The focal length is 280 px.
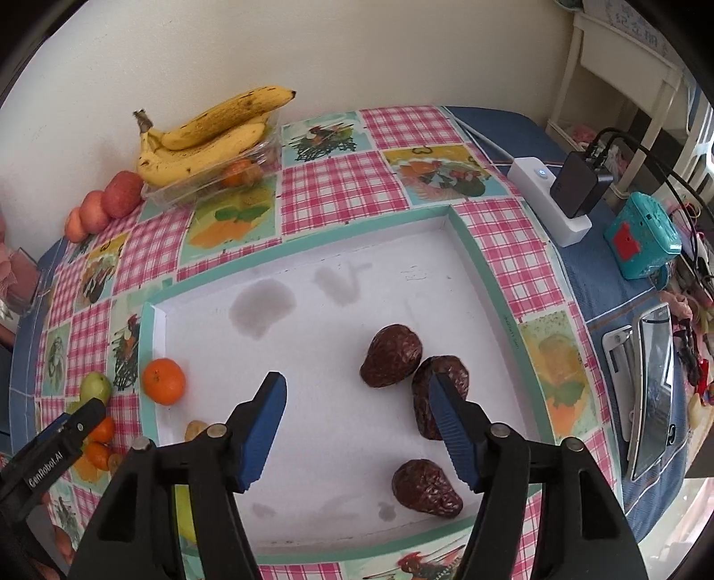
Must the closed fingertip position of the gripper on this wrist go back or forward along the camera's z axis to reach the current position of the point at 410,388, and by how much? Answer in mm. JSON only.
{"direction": "forward", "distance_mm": 54}

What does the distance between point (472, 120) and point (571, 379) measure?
0.386m

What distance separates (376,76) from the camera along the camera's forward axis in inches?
11.93

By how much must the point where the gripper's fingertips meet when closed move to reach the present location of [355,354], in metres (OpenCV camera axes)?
(-0.001, -0.002, 0.067)

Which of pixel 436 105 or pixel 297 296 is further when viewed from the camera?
pixel 436 105

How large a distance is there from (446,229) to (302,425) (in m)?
0.197

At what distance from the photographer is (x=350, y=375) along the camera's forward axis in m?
0.190

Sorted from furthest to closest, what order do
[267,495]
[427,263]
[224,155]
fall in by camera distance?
[224,155] > [427,263] > [267,495]

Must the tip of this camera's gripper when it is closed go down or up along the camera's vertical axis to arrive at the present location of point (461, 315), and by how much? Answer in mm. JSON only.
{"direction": "up", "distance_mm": 30}

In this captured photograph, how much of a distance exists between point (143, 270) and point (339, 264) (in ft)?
0.791

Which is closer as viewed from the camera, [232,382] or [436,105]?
[232,382]

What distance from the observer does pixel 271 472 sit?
0.166 meters

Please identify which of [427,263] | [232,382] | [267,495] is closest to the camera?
[267,495]

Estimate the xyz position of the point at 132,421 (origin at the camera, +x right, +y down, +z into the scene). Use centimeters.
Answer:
(-22.1, 11.4, 18.6)

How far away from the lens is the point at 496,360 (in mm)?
184

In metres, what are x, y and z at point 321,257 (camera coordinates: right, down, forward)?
(-0.029, -0.042, 0.228)

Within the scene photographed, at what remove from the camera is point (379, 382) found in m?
0.170

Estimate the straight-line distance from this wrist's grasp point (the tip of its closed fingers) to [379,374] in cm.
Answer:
4.1

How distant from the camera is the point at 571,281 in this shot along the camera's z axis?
20.6 cm

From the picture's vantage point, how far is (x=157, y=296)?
0.205 m

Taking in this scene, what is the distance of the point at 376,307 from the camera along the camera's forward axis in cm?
20.9

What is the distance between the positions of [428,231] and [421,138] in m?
0.177

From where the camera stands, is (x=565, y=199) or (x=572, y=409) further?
(x=565, y=199)

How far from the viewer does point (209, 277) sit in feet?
0.691

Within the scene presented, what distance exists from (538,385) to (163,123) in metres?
0.566

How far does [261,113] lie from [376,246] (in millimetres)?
217

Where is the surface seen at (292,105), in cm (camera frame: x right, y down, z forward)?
(-9.5, -30.6, 32.6)
